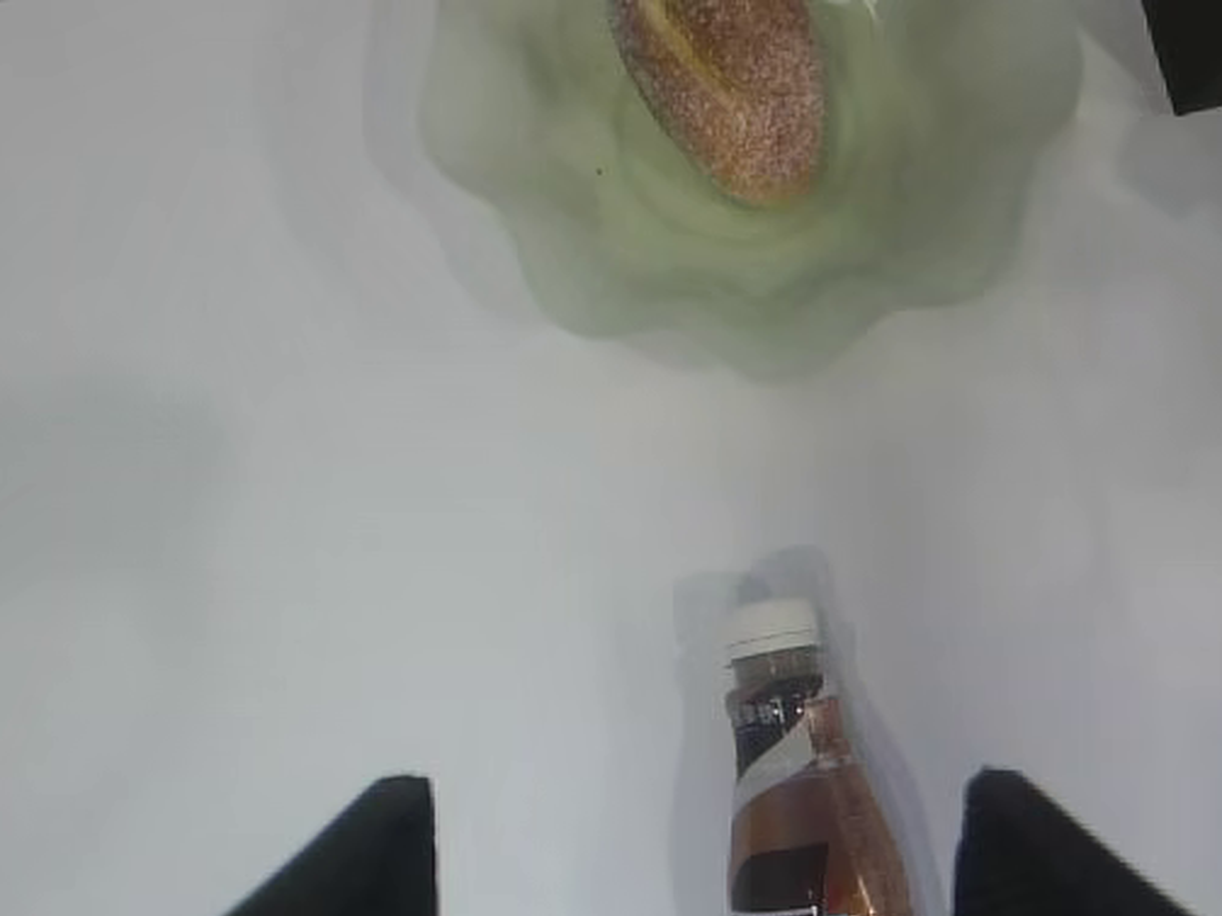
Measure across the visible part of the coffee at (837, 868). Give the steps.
Physical size ~ 5.6 cm
Edges: (728, 886), (903, 858)
Size in the image = sqrt((903 - 728)**2 + (886 - 858)**2) = 177 px
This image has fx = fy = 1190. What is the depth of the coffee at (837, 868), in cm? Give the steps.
Depth = focal length * physical size / size in the image = 1190 * 5.6 / 177 = 37.6 cm
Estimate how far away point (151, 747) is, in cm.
42.2
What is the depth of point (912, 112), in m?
0.45
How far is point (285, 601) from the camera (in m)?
0.43
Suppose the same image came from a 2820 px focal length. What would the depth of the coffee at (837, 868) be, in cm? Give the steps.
Depth = focal length * physical size / size in the image = 2820 * 5.6 / 177 = 89.2 cm
